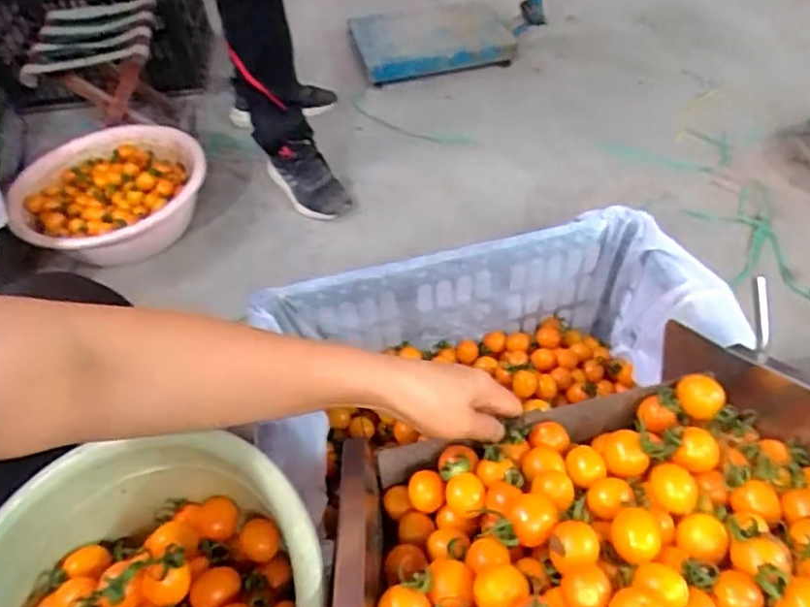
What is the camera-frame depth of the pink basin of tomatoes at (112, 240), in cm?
121.6
